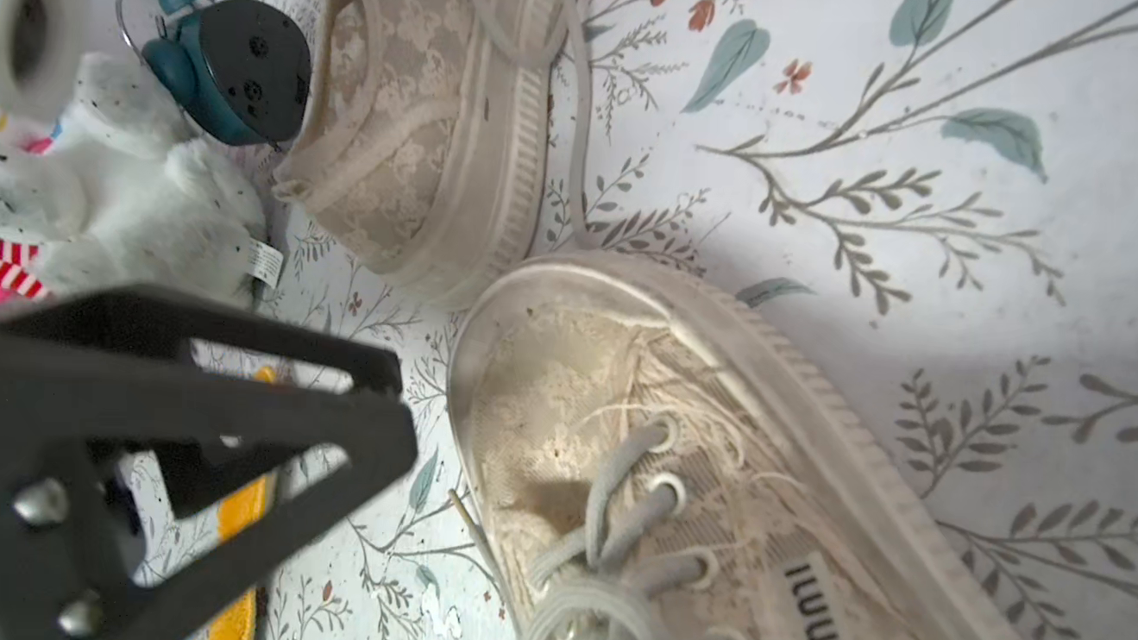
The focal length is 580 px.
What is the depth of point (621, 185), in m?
0.220
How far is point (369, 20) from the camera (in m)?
0.201
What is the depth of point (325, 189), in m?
0.205
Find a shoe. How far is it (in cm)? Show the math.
Location: (415, 166)
Opposite edges: (320, 59), (547, 101)
Size in the image = √((547 − 320)² + (101 − 59)²) = 231 px
Real size ≈ 9.0 cm
Distance = focal length × real size / size in the image = 580 × 9.0 / 231 = 22.6 cm
